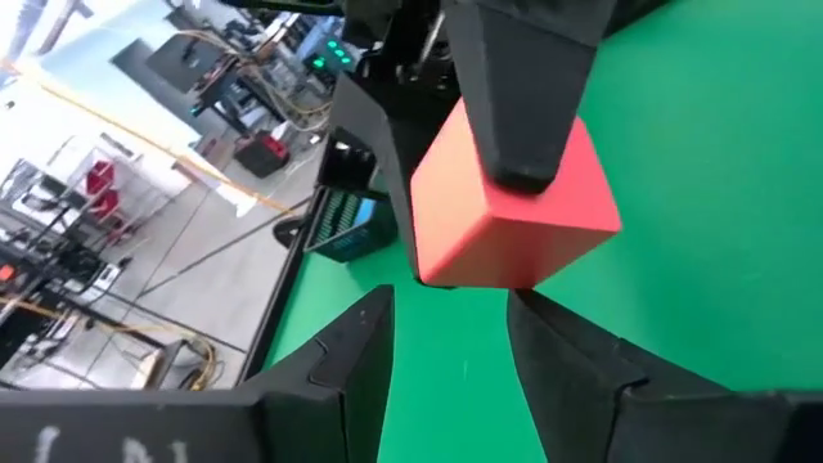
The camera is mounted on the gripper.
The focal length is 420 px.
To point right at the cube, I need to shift 7 millimetres to the right and 35 millimetres up.
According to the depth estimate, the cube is 69 millimetres from the camera.
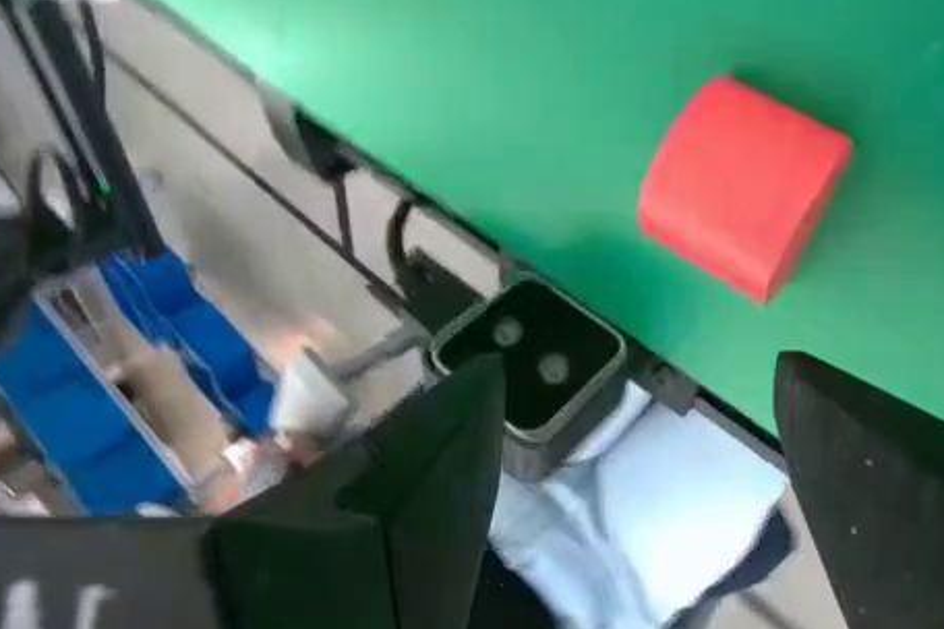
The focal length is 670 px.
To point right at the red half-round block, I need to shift 24 millimetres to the right and 24 millimetres up.
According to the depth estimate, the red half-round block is 133 millimetres from the camera.
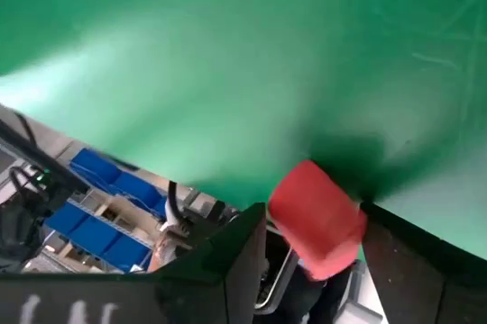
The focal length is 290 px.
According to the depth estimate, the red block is 98 millimetres from the camera.
